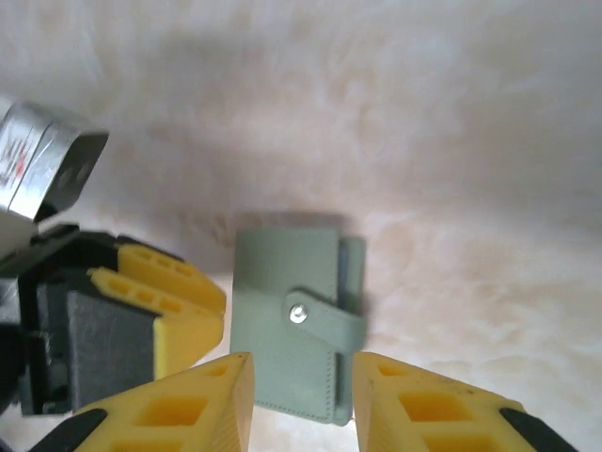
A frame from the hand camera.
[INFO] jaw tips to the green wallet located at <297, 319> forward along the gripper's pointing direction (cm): 9
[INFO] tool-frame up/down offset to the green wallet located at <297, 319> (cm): 6 down
